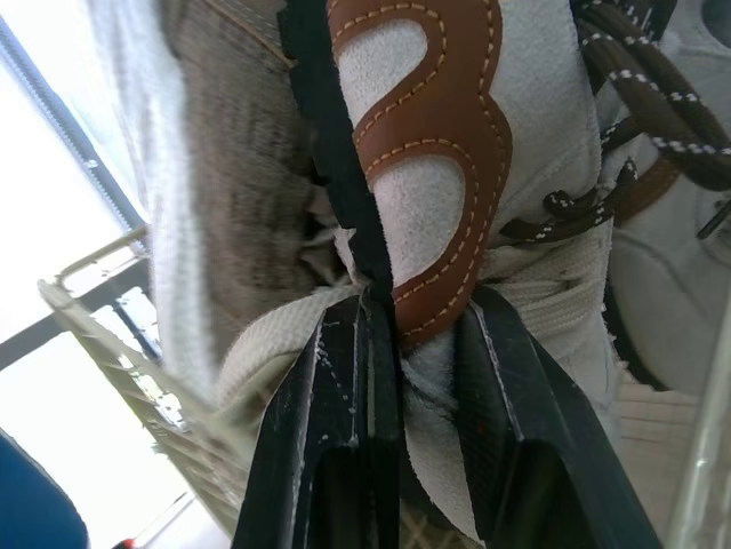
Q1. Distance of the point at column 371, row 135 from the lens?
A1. About 3 inches.

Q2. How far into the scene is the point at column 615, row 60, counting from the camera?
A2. About 3 inches.

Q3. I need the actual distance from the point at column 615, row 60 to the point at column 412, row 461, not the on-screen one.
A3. About 3 inches.

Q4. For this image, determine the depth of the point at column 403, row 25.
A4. About 3 inches.

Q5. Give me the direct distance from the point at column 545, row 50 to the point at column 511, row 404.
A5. About 2 inches.

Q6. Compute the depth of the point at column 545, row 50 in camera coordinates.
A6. About 3 inches.

